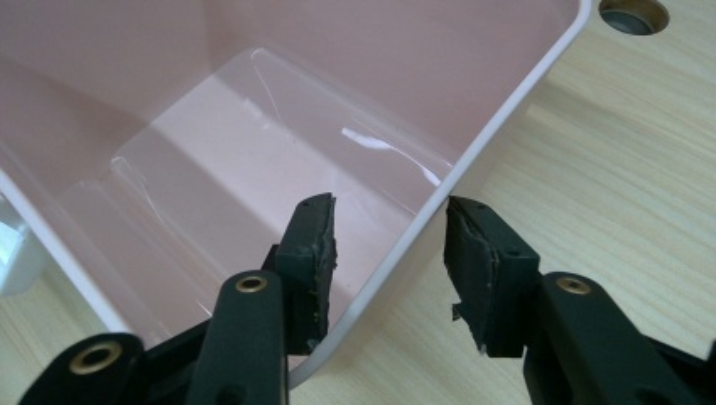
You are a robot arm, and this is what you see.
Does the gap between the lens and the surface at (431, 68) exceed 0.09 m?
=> Yes
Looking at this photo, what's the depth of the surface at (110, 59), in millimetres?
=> Maybe 209 mm.
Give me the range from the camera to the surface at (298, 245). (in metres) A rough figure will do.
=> Estimated at 0.08 m.
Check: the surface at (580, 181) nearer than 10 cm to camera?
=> No
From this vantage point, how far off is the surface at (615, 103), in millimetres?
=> Close to 246 mm.
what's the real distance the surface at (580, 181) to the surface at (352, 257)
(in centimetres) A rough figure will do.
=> Close to 15 cm.
